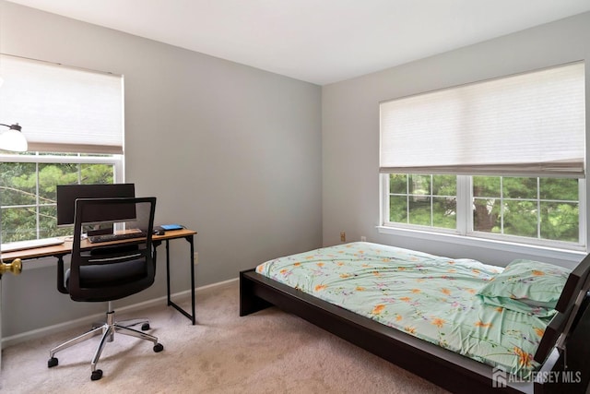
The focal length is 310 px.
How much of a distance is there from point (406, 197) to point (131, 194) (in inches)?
115

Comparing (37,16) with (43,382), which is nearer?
(43,382)

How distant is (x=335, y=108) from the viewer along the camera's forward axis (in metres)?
4.33

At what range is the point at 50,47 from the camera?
2473 mm

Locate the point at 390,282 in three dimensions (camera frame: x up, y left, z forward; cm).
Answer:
(-62, -69, 229)

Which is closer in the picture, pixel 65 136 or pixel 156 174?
pixel 65 136

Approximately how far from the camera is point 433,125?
3.40 metres

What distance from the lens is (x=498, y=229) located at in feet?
10.1

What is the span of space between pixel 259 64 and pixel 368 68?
1.29 m

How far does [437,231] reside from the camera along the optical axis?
11.4 ft

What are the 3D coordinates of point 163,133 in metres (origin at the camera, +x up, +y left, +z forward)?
(0.62, 1.27, 3.04)

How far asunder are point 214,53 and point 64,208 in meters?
2.04

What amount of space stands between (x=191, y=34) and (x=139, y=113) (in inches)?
33.6

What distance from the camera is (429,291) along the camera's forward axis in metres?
2.12

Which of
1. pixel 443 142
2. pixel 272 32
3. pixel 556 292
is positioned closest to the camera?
pixel 556 292

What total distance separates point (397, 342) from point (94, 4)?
308cm

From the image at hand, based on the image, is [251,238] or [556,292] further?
[251,238]

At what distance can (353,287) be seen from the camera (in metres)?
2.23

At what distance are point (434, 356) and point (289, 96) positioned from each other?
133 inches

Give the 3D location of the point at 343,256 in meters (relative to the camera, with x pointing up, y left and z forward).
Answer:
(-0.56, -0.46, 2.98)

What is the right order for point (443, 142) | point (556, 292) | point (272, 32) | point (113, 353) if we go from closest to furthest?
point (556, 292)
point (113, 353)
point (272, 32)
point (443, 142)

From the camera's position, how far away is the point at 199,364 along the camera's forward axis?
6.81ft

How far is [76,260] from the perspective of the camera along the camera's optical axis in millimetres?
1971
